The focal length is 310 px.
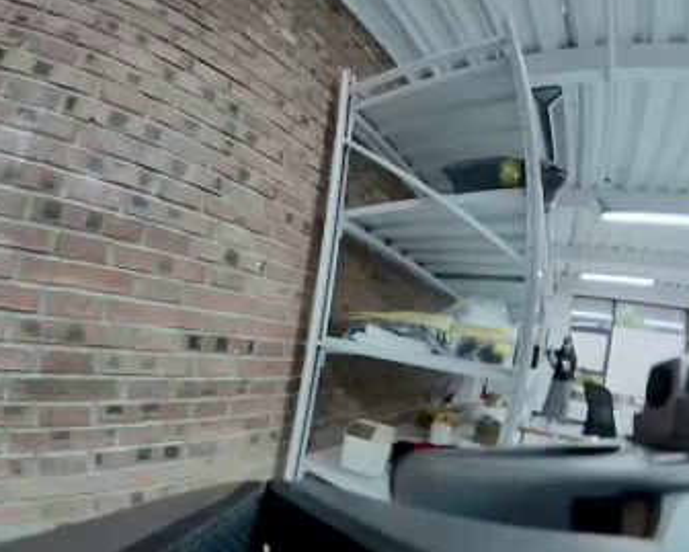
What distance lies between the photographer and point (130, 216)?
1.762 feet

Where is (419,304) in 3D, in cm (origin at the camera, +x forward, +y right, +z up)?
(171.4, 40.5, -14.9)

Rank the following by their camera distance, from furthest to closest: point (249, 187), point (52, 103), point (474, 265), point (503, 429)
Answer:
point (474, 265), point (249, 187), point (503, 429), point (52, 103)

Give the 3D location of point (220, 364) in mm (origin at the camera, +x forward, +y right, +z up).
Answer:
(714, -307, -221)

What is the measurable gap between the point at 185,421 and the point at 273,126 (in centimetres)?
84.6

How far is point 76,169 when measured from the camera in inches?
17.59

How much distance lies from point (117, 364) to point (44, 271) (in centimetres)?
23.9

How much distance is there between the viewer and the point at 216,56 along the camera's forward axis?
0.703 m

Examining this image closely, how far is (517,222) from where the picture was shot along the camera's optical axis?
2.736 ft

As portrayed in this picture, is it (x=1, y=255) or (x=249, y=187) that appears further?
(x=249, y=187)

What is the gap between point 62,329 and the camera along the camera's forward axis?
41.6cm

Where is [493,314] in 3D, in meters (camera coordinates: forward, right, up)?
(1.212, 0.582, -0.137)

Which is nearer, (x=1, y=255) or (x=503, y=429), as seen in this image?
(x=1, y=255)

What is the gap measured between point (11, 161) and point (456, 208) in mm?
982

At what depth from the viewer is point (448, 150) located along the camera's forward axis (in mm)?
1290

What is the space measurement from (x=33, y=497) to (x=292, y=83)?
1.298 m

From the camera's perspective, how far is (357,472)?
2.883 feet

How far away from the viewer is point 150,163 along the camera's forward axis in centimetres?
57.3

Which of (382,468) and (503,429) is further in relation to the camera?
(382,468)

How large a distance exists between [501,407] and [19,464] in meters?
2.374

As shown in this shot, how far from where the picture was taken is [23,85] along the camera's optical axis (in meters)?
0.351

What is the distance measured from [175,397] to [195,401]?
0.195 ft

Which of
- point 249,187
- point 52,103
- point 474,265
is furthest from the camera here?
point 474,265
